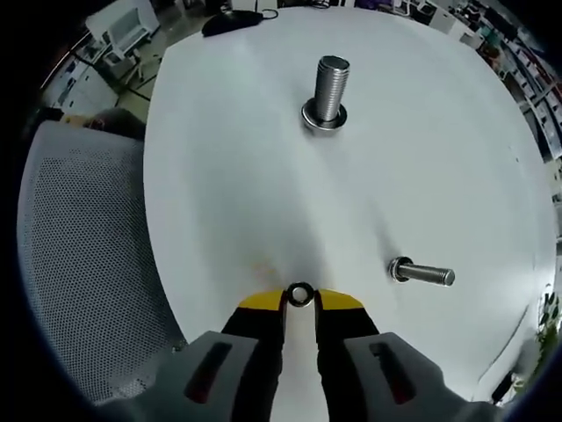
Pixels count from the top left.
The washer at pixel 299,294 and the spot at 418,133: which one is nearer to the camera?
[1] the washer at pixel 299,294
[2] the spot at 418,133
1

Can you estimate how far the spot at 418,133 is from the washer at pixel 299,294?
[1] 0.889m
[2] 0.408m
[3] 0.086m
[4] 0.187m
4

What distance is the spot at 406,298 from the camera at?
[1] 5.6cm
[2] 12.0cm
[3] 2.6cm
2

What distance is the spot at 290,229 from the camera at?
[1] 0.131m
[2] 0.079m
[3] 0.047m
1

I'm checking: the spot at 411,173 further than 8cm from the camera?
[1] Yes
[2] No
1

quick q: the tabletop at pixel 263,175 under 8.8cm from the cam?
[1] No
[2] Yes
1

